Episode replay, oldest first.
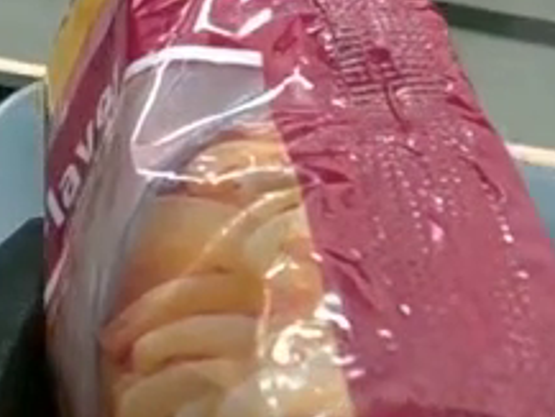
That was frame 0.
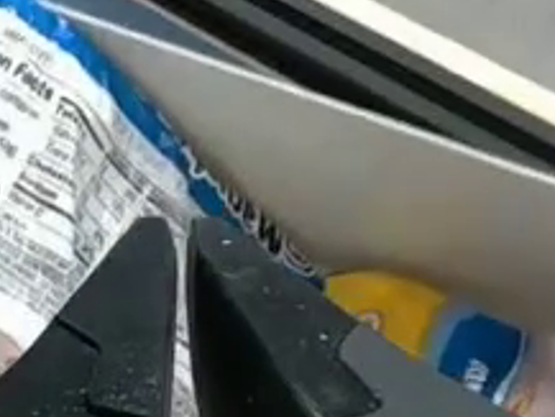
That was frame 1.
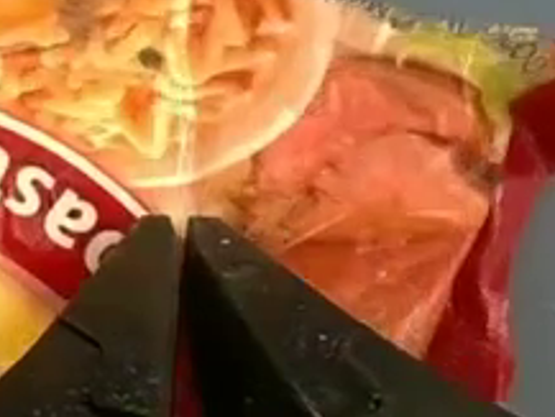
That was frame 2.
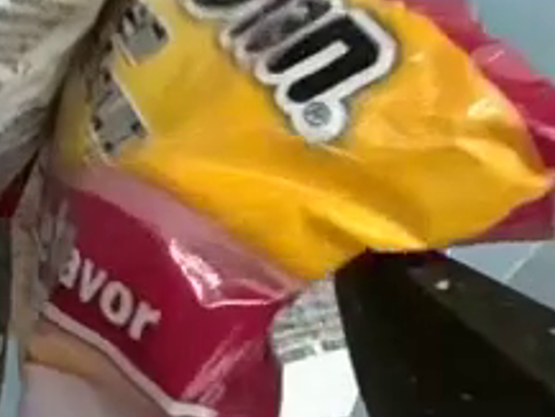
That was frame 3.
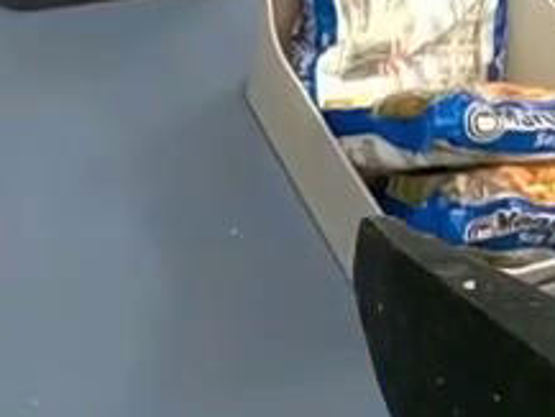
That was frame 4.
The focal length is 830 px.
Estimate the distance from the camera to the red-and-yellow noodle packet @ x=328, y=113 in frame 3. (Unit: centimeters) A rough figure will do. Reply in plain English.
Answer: In camera coordinates, the red-and-yellow noodle packet @ x=328, y=113 in frame 3 has a depth of 10 centimetres.
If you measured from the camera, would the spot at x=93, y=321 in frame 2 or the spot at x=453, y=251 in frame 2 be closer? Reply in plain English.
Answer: Of the spot at x=453, y=251 in frame 2 and the spot at x=93, y=321 in frame 2, the one nearer the lens is the spot at x=93, y=321 in frame 2.
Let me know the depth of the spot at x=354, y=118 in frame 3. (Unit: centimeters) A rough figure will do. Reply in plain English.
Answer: From where the picture was taken, the spot at x=354, y=118 in frame 3 is about 10 centimetres away.
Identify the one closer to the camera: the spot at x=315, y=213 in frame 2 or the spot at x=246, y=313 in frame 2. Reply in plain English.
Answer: For the spot at x=315, y=213 in frame 2 versus the spot at x=246, y=313 in frame 2, closer to the camera is the spot at x=246, y=313 in frame 2.
